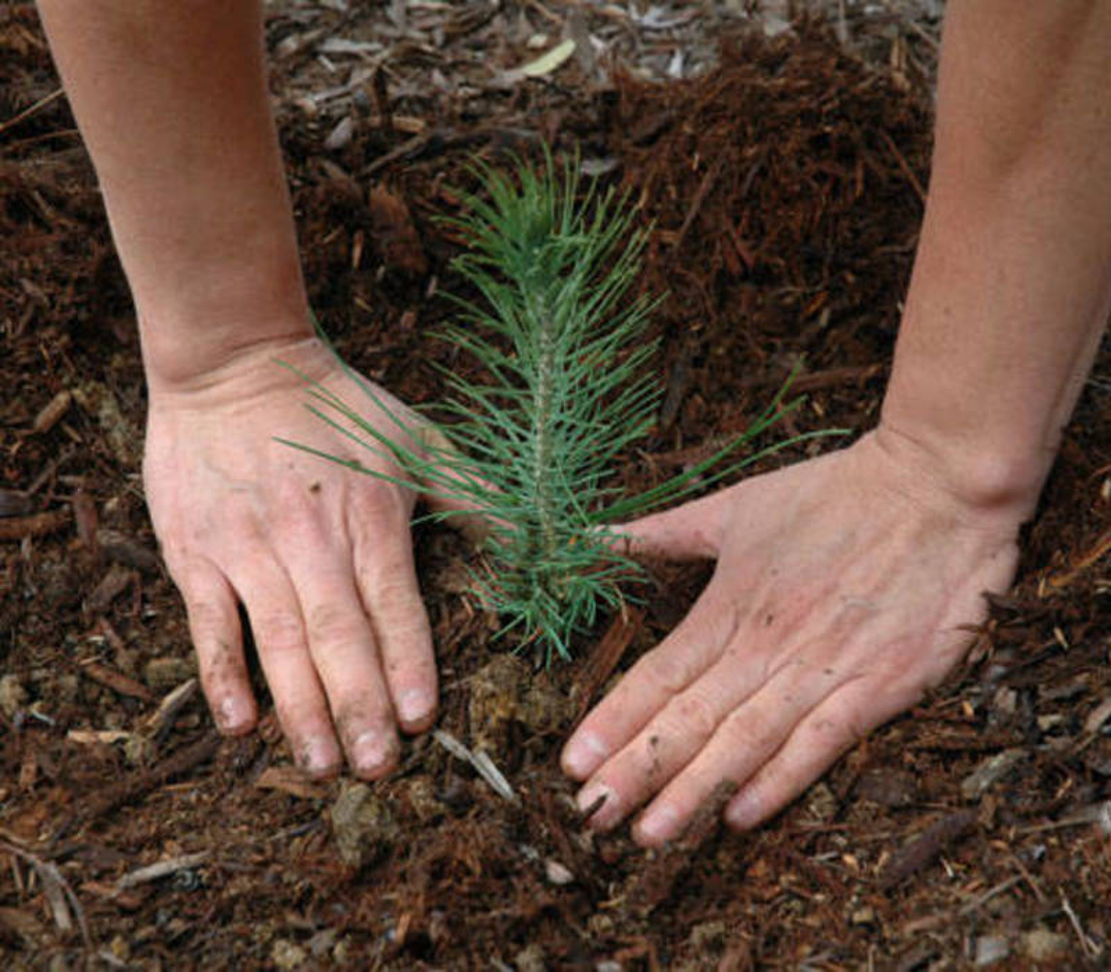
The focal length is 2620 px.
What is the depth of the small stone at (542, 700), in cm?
95.9
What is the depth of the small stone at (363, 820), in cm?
92.1
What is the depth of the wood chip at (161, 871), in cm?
92.4
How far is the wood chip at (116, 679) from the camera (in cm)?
98.6
